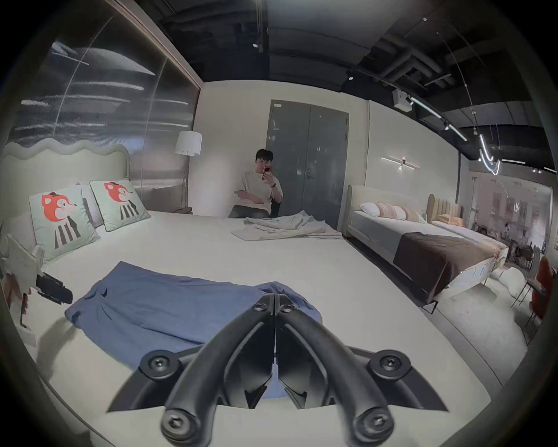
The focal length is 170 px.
### In this picture, how far from the camera is the point at (360, 150) in meters? Tell me briefly.
Maybe 2.62 m.

### Pick the nearer of the point at (293, 84) and the point at (280, 195). Tell me briefly.
The point at (280, 195) is in front.

### The point at (344, 195) or the point at (242, 230): which one is nearer the camera? Tell me briefly.
The point at (242, 230), it seems.

### From where this photo was taken, how far away is the point at (317, 218) in meters? Tell me briefly.
About 2.92 m from the camera.

### Work out how far the point at (334, 280) is from the camera's viewpoint. Answer in meters. Tell me briefly.
It's roughly 0.52 m from the lens.

### The point at (360, 150) from the point at (242, 230), distance in meters? Tell me briefly.
It comes to 2.80 m.

